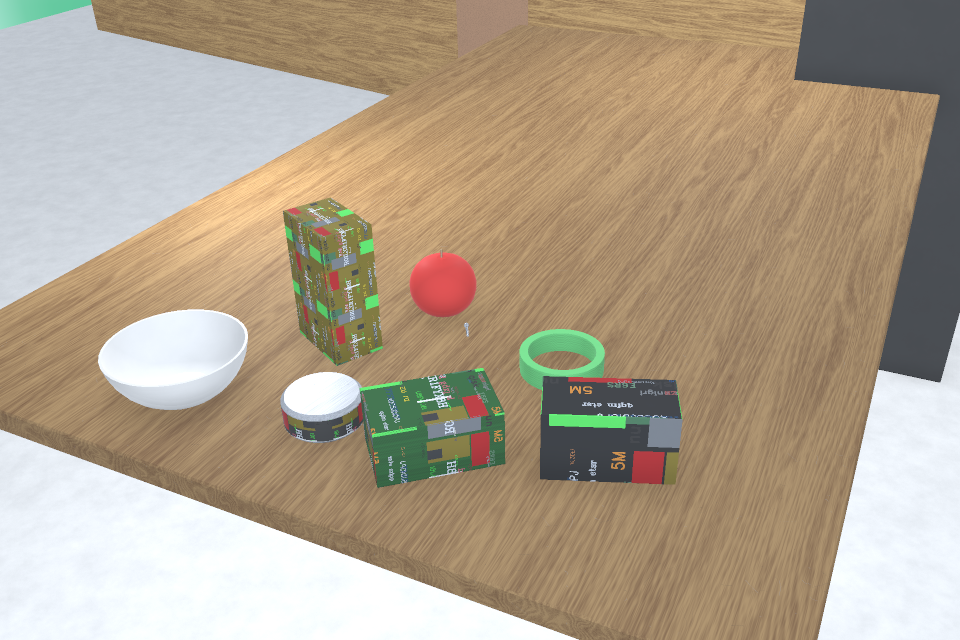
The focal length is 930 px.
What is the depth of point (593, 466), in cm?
87.5
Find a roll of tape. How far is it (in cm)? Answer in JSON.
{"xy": [560, 344], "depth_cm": 107.9}
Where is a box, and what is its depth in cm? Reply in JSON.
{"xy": [433, 426], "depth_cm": 86.5}
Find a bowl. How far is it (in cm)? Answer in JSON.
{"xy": [175, 358], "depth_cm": 106.5}
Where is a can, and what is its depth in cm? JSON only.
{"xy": [322, 407], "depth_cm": 93.9}
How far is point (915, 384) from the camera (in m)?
2.145
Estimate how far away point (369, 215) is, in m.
1.426
